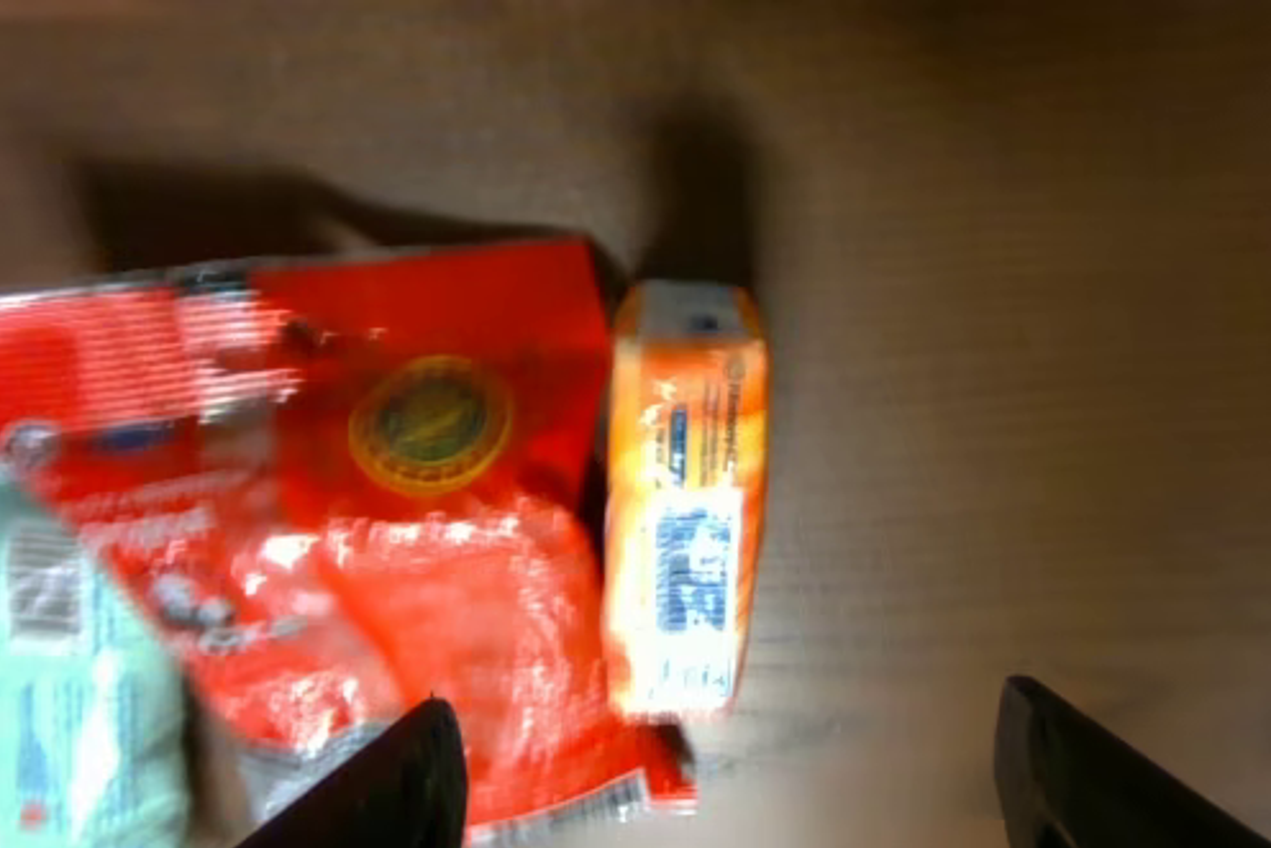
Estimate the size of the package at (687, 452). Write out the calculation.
Actual size ≈ 8.1 cm
Edge pixels: (678, 716), (693, 286)
Size in the image = √((693 − 678)² + (716 − 286)²) = 430 px
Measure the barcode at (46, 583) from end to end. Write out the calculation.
Actual size ≈ 2.6 cm
Edge pixels: (46, 523), (46, 639)
Size in the image = 639 − 523 = 116 px
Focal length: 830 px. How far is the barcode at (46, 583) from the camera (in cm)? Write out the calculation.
Distance from the camera = focal length × actual size ÷ size in the image = 830 × 2.6 ÷ 116 = 18.6 cm
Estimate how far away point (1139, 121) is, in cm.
17.3
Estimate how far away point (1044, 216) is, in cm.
17.9
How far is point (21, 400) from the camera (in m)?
0.14
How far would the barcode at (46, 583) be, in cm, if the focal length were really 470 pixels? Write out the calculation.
Distance from the camera = focal length × actual size ÷ size in the image = 470 × 2.6 ÷ 116 = 10.5 cm
